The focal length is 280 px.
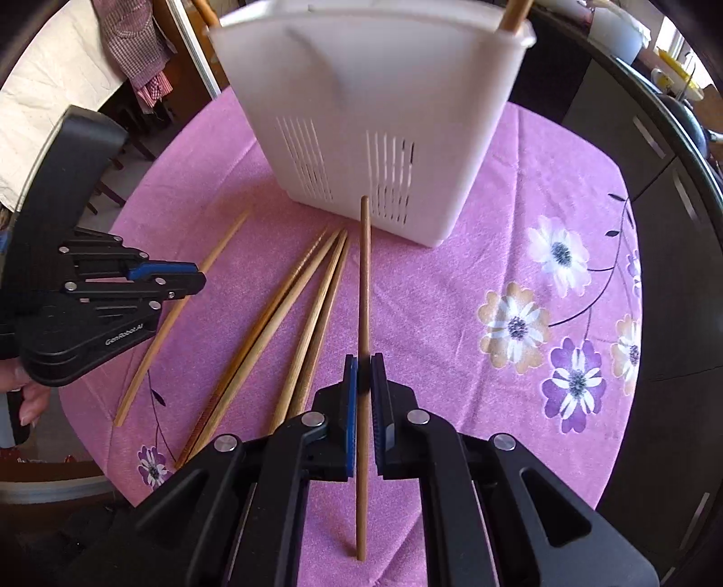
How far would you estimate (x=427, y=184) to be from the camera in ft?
0.435

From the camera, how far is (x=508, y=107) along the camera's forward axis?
0.832 feet

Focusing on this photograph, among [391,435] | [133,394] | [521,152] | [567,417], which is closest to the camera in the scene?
[391,435]

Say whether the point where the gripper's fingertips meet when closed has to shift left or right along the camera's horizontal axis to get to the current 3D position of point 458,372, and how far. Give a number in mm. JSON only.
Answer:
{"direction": "right", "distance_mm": 65}

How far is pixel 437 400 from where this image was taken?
16.7 centimetres

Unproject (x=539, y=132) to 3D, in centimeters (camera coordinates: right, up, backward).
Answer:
(21.8, 20.0, -23.9)

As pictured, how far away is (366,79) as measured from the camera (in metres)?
0.084

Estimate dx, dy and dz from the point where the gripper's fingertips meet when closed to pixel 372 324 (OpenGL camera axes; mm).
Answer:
(8, 19, -56)

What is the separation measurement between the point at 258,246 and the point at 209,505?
0.193 meters

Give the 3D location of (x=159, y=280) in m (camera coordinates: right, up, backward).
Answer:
(-0.124, 0.011, -0.141)

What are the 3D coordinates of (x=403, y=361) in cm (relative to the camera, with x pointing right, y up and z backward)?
(2.9, -4.1, -17.6)

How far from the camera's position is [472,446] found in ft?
0.238

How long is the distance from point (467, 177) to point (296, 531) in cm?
14.8

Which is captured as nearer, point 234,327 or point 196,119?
point 234,327

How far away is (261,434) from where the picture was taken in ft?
0.546

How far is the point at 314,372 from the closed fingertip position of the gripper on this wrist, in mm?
58

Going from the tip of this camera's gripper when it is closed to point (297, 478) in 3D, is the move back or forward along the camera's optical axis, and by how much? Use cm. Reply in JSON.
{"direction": "back", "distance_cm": 7.1}

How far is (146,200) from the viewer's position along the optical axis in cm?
24.5

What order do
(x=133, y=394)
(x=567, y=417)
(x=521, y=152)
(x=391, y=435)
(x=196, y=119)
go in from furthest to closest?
1. (x=196, y=119)
2. (x=521, y=152)
3. (x=133, y=394)
4. (x=567, y=417)
5. (x=391, y=435)

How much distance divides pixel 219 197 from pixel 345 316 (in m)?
0.171

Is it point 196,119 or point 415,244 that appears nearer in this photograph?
point 415,244

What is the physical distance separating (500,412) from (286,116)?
0.223 metres

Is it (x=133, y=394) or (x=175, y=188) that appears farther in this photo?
(x=175, y=188)

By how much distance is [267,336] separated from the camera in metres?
0.183

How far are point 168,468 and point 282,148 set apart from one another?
25.9cm

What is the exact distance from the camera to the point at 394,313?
18.6cm

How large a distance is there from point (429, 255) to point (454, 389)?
96mm
